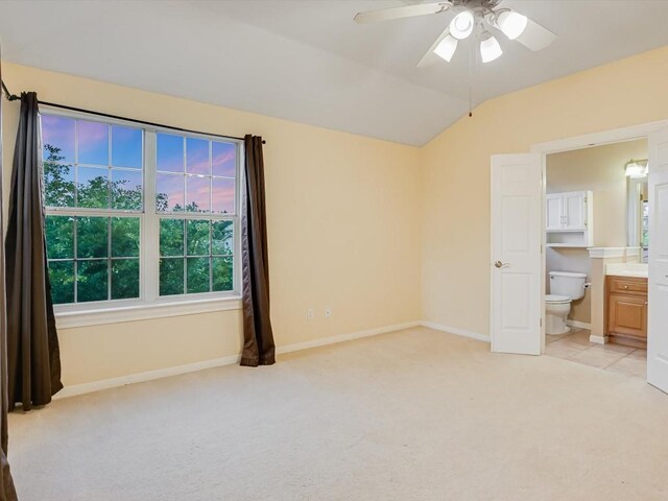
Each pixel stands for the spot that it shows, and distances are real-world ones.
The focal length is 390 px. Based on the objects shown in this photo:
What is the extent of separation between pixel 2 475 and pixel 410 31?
3.59m

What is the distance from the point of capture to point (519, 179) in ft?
13.4

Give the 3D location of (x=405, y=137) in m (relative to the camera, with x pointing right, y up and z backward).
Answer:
(0.92, 1.46, -5.00)

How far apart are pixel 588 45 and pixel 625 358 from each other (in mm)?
3024

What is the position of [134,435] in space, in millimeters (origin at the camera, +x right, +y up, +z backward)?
(-1250, -1158, -2424)

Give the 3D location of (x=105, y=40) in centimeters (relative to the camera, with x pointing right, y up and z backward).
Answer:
(-164, 151, -278)

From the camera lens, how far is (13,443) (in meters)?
2.32

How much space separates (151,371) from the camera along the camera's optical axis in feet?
11.1

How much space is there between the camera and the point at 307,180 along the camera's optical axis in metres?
4.30

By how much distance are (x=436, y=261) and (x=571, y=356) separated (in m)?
1.86

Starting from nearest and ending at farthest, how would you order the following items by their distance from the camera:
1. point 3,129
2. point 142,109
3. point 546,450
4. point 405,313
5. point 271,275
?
1. point 546,450
2. point 3,129
3. point 142,109
4. point 271,275
5. point 405,313

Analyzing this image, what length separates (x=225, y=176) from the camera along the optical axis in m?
3.91

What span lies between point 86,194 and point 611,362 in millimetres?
5060

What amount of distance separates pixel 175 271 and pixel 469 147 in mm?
3644

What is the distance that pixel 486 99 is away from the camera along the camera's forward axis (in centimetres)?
450

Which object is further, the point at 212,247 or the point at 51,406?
the point at 212,247

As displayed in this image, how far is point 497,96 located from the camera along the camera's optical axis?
14.5 ft

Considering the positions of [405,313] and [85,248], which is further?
[405,313]

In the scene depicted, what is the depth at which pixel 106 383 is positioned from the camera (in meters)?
3.15

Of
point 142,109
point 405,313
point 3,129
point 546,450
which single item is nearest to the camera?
point 546,450

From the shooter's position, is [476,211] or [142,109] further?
[476,211]

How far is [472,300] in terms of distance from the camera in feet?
15.7

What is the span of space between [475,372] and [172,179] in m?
3.31
